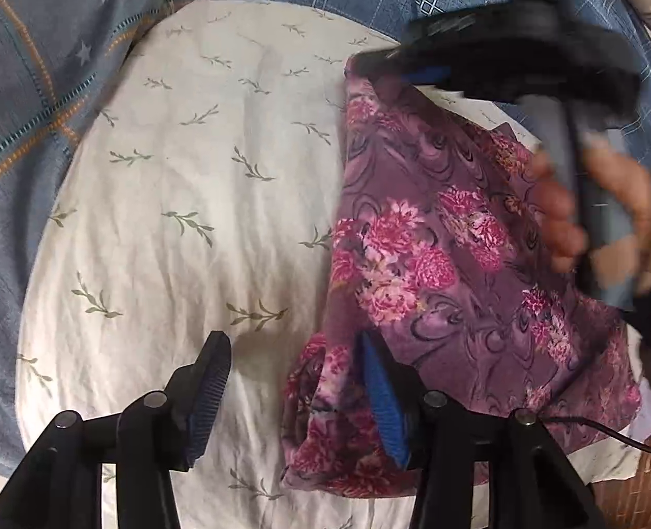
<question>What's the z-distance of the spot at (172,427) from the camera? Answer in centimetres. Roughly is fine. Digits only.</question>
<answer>6</answer>
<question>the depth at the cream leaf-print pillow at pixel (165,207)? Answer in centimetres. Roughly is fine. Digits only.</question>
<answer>15</answer>
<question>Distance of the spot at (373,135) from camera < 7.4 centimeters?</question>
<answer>No</answer>
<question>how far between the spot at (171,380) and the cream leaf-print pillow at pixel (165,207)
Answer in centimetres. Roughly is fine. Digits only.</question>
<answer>10</answer>
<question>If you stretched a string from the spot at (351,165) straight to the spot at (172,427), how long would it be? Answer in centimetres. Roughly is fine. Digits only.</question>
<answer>15</answer>
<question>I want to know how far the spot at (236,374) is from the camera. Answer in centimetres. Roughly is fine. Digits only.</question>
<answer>13</answer>
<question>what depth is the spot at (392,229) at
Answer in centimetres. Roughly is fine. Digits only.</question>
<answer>16</answer>
